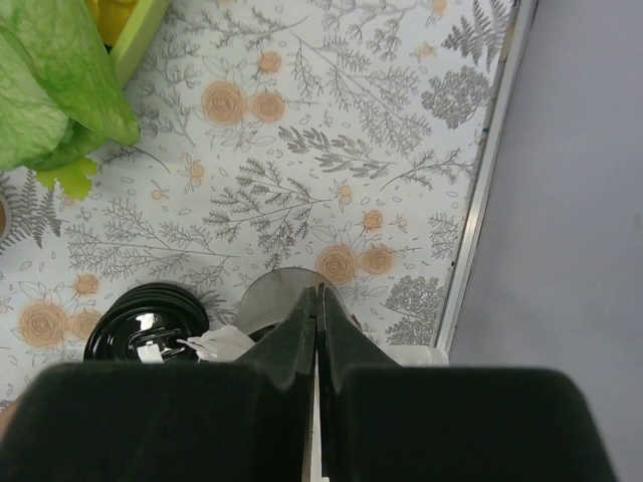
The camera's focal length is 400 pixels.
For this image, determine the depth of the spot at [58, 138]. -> 9.0 inches
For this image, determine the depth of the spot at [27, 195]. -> 13.8 inches
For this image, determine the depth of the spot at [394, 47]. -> 14.4 inches
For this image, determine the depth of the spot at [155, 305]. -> 11.9 inches
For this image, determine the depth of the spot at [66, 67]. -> 8.7 inches
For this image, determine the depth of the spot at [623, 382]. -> 9.4 inches
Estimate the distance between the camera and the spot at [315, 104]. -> 14.3 inches
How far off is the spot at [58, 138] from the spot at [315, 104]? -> 8.3 inches
